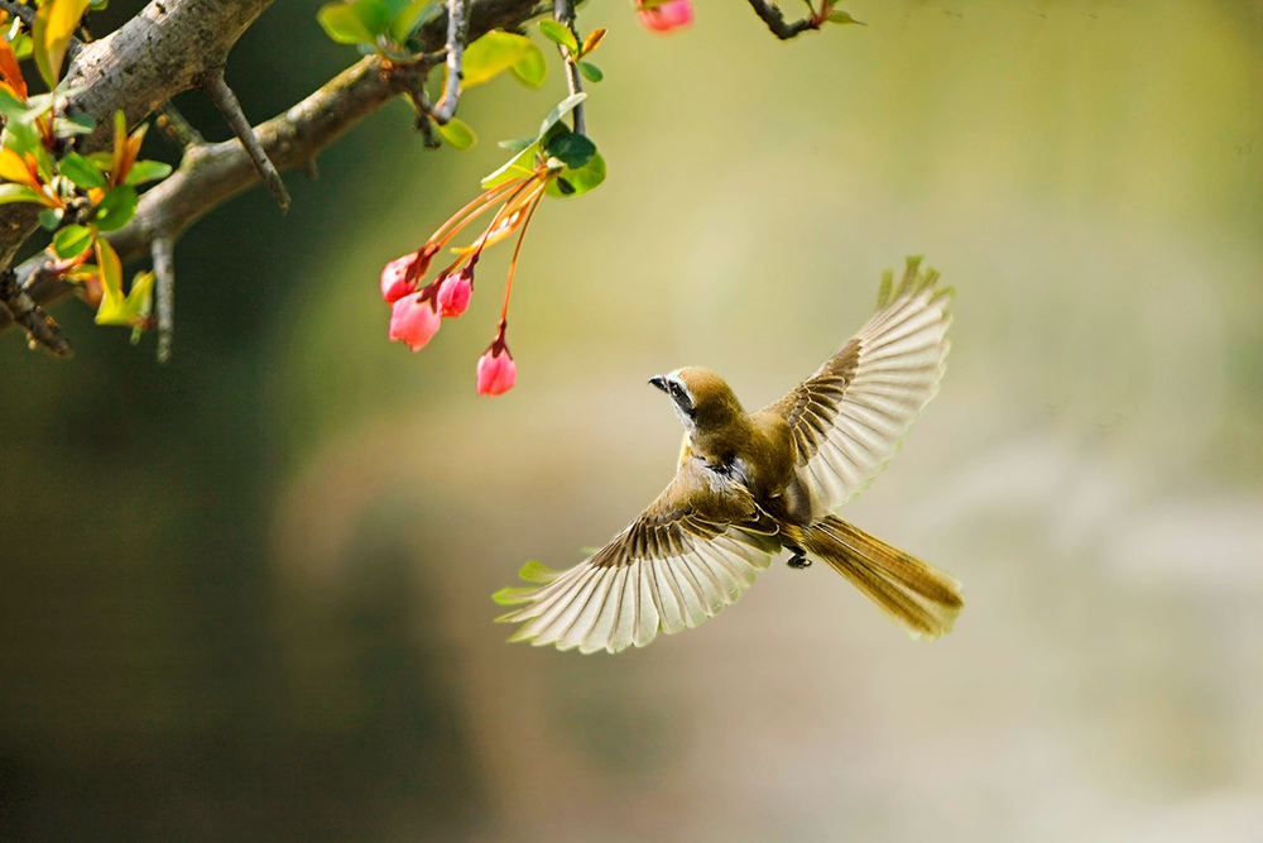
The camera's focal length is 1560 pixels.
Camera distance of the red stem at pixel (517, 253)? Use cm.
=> Approximately 57.4 cm.
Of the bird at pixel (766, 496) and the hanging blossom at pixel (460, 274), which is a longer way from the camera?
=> The bird.
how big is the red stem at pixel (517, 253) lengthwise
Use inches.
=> Approximately 2.3 in.
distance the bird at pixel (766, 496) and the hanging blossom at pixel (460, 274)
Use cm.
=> Approximately 17.9 cm.
